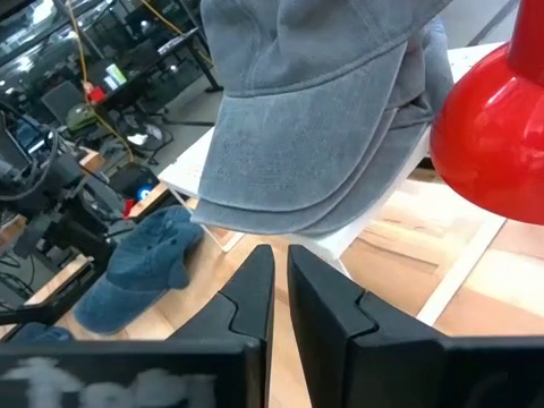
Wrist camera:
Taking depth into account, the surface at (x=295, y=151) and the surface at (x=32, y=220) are 0.414m apart.
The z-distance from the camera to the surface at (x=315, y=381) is 0.081m.
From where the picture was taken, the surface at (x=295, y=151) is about 0.233m away.
